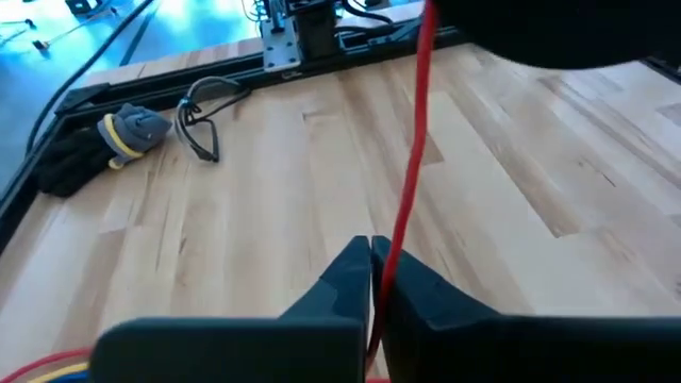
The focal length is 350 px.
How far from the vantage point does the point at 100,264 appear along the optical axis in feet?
1.040

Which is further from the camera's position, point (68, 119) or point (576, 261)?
point (68, 119)

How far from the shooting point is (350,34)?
0.509m

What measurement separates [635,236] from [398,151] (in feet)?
0.691

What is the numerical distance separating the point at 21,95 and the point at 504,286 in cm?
373.8

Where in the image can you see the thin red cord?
[413,162]

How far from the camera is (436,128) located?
383 millimetres

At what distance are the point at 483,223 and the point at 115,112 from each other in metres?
0.496

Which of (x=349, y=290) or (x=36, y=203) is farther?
(x=36, y=203)

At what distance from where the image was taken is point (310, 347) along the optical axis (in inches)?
1.37

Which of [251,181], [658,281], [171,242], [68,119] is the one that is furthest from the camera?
[68,119]

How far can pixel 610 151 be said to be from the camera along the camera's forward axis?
1.064 feet

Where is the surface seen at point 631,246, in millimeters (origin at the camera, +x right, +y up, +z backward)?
(218, -39, -257)

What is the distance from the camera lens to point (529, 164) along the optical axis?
327 millimetres

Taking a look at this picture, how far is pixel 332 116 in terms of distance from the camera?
42.5cm

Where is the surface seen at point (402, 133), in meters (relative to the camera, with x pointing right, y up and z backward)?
(0.067, 0.068, -0.385)

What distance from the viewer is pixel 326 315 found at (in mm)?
60

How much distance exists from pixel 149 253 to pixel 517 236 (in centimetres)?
32.3
